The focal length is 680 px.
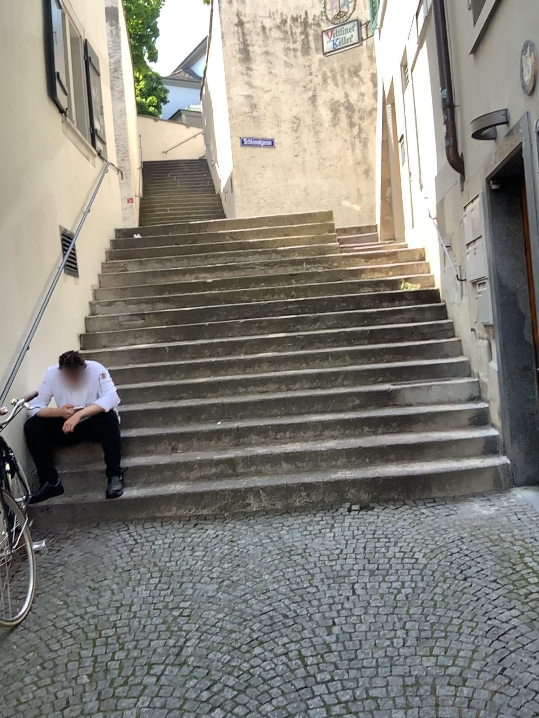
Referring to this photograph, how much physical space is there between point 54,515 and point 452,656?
3.00 m

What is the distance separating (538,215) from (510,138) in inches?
32.4

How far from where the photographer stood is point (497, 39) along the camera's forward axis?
395cm

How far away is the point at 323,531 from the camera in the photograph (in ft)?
13.9

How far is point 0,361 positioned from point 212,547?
1974 mm

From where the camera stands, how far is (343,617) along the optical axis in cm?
315

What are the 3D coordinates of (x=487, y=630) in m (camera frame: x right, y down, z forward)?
(0.92, 1.15, 2.90)

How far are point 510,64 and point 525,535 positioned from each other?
8.60 ft

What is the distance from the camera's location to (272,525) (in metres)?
4.42

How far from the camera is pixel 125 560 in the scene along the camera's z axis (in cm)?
402

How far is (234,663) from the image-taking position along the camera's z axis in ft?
9.44

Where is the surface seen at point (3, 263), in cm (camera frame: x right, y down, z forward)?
(-186, -67, 480)

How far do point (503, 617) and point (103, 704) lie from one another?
1693 mm

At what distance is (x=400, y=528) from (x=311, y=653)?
1405 millimetres

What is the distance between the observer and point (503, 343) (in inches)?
189

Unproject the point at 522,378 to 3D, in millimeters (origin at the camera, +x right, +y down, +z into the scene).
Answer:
(1744, 132, 4694)

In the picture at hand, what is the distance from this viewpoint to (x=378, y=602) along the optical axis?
3.27m

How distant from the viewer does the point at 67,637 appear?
3194 mm
